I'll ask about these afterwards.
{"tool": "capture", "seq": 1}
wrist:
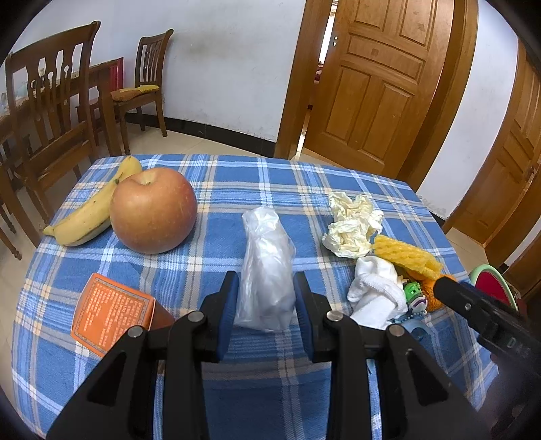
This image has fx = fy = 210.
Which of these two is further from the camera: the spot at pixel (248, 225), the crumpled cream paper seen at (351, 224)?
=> the crumpled cream paper seen at (351, 224)
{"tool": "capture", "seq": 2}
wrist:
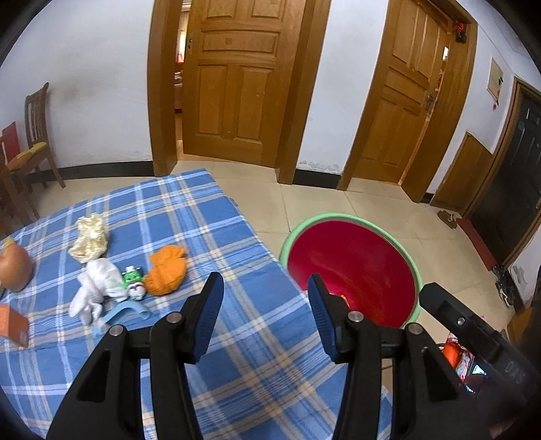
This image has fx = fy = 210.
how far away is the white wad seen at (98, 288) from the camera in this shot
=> 156mm
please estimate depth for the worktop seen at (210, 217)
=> 306mm
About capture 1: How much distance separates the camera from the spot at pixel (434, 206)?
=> 1085mm
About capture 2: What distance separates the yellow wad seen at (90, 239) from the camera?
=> 191mm
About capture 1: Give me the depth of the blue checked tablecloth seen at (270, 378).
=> 107mm
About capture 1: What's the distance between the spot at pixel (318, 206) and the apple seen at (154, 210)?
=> 175mm
